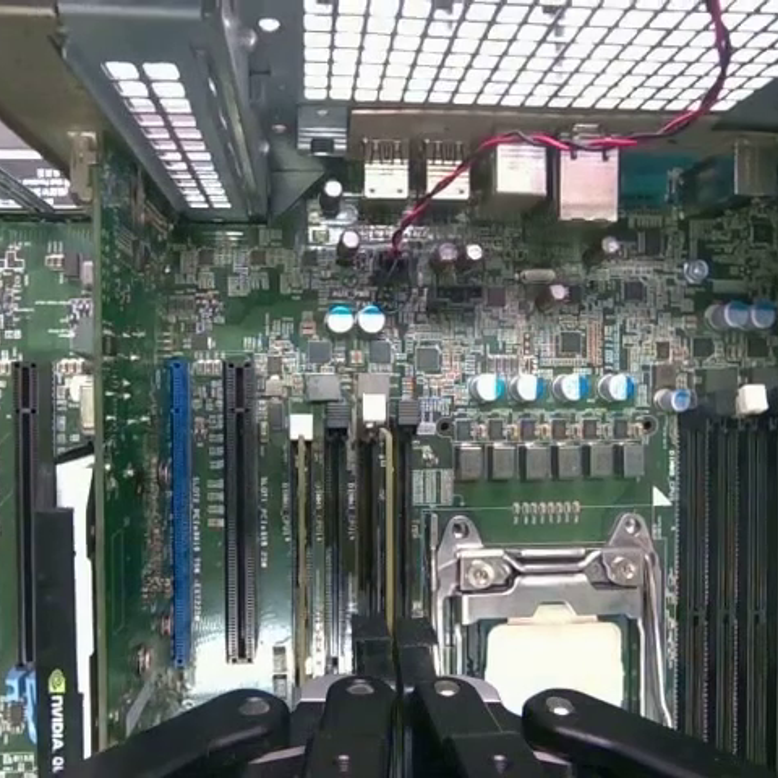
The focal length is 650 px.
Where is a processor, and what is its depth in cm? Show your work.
Pixel: (555, 657)
Edges: (487, 662), (623, 651)
Apparent size = sqrt((623 - 487)**2 + (662 - 651)**2) = 136 px
Real size ~ 4.3 cm
Distance = focal length * real size / apparent size = 650 * 4.3 / 136 = 20.6 cm
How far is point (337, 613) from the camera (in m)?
0.193
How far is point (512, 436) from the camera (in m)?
0.202
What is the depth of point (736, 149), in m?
0.182
